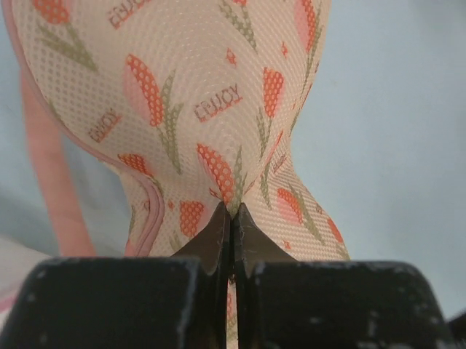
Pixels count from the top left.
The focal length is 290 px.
(1) Drag the pink edge strip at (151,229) horizontally toward the nearest side edge of the frame. Which of its sides is at the back, left or right?
Solution: right
(2) Which side of the gripper, from the camera's view, would a correct description put the pink edge strip on, right or left?
Solution: left
